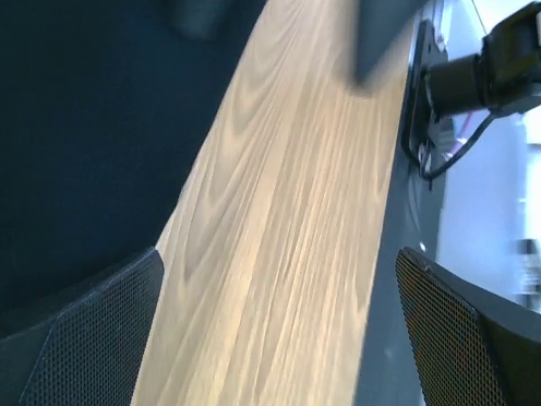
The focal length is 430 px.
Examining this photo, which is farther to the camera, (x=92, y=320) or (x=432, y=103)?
(x=432, y=103)

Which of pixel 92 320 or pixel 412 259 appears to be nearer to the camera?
pixel 92 320

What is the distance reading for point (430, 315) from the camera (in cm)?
11.2

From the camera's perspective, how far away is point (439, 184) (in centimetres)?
54.0

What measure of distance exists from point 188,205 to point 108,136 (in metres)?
0.05

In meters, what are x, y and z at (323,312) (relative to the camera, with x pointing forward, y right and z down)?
(0.317, 0.040, 0.082)

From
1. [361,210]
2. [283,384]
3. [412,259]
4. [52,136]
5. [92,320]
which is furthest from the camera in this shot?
[361,210]

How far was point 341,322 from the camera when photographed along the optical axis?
1.104 feet

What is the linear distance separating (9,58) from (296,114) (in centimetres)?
18.9

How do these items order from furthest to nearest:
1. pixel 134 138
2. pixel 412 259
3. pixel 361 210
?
pixel 361 210, pixel 134 138, pixel 412 259

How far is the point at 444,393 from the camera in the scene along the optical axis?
10.1 centimetres

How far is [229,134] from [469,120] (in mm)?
499

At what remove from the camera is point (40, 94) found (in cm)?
17.4

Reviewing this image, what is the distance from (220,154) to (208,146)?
0.40 inches

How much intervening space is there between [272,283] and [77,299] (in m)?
0.18

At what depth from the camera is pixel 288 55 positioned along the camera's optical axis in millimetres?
312

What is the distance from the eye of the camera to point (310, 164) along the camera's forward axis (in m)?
0.32

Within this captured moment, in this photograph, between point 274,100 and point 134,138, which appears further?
point 274,100

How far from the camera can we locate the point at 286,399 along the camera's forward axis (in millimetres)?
277

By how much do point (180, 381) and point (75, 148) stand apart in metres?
0.12

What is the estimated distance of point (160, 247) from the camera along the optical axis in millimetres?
214

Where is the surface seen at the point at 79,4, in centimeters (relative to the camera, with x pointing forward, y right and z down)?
(18.9, -8.3, -8.6)

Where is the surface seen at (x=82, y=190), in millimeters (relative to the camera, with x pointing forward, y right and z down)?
(185, -80, -5)
